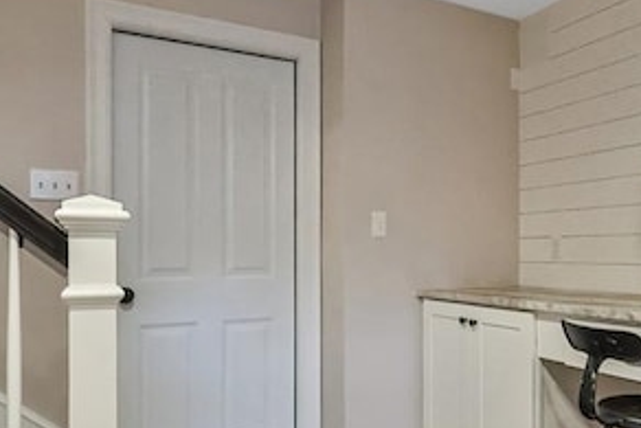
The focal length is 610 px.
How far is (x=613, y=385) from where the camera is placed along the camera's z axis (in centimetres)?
241

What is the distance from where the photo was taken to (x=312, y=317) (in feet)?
9.56

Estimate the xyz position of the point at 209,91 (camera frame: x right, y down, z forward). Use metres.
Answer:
(-0.46, -0.53, 2.91)

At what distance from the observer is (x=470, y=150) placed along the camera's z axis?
10.00ft

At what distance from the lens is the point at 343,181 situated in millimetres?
2787

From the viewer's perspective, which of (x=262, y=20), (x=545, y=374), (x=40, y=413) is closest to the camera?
(x=545, y=374)

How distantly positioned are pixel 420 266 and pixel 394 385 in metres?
0.57

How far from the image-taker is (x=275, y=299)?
2949 millimetres

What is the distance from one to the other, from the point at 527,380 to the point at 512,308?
28 centimetres

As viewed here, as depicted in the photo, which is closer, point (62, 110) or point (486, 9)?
point (62, 110)

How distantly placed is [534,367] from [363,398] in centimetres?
89

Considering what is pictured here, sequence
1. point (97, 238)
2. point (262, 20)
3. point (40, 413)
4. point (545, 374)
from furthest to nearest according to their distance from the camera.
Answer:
point (262, 20)
point (40, 413)
point (545, 374)
point (97, 238)

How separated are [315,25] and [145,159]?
101 cm

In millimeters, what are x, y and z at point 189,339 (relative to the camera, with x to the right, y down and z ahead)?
(-556, 567, 2799)

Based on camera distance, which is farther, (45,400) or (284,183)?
(284,183)

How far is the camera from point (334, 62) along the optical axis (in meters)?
2.91

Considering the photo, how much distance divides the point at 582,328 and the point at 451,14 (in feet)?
6.12

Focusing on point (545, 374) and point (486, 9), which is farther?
point (486, 9)

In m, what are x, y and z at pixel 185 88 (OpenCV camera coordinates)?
(-0.56, -0.53, 2.88)

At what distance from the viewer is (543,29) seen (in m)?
3.06

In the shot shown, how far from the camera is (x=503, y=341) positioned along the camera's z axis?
2.25 meters

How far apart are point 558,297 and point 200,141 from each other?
5.54 feet

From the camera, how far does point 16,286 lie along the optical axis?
1.57 meters
